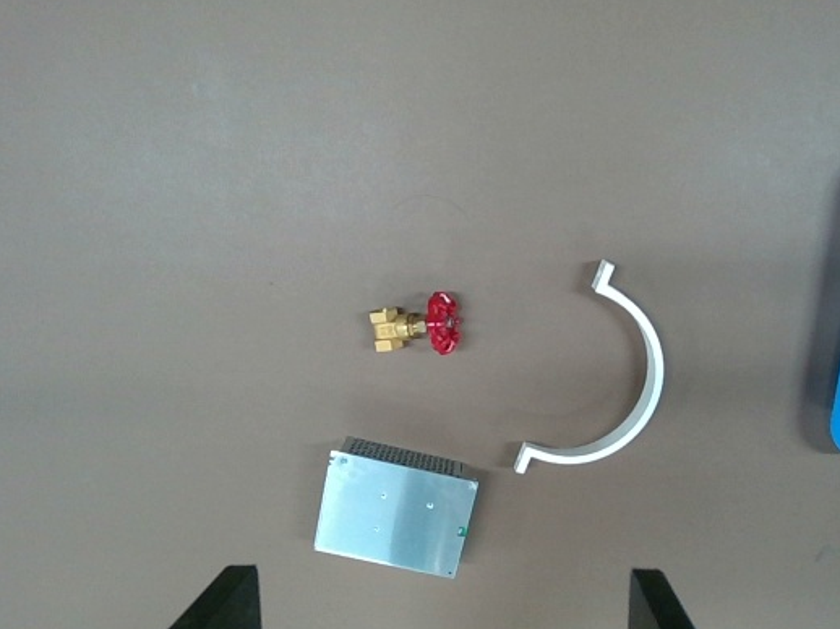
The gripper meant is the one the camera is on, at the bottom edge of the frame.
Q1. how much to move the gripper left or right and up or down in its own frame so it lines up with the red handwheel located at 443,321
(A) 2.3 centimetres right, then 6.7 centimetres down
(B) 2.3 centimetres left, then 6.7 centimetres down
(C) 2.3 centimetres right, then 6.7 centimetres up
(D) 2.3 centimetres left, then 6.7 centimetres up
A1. (D)

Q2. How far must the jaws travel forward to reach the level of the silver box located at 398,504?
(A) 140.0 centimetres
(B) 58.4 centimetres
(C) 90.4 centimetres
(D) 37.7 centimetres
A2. (D)

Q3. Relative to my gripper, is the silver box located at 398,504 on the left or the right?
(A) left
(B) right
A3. (A)

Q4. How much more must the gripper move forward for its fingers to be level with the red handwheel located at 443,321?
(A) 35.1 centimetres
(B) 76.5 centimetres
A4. (A)

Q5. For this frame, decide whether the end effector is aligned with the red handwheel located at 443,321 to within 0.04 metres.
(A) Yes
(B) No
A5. (B)

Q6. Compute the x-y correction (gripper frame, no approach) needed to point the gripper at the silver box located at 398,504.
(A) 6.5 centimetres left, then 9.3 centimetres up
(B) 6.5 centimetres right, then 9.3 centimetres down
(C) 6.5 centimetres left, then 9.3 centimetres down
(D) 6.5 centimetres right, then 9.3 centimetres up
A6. (C)

